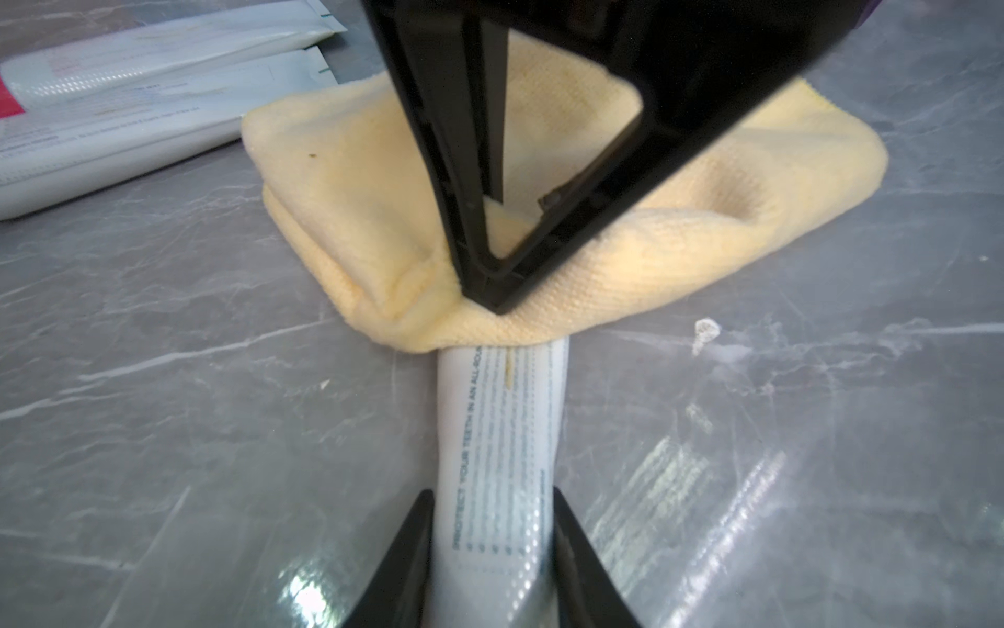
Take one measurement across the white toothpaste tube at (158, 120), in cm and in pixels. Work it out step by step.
Physical span ≈ 3.7 cm
Opposite edges: (146, 82), (172, 162)
Span in pixels = sqrt((172 - 146)^2 + (162 - 82)^2) = 84 px
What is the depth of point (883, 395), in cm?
10.7
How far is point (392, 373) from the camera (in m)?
0.116
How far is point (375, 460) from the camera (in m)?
0.105
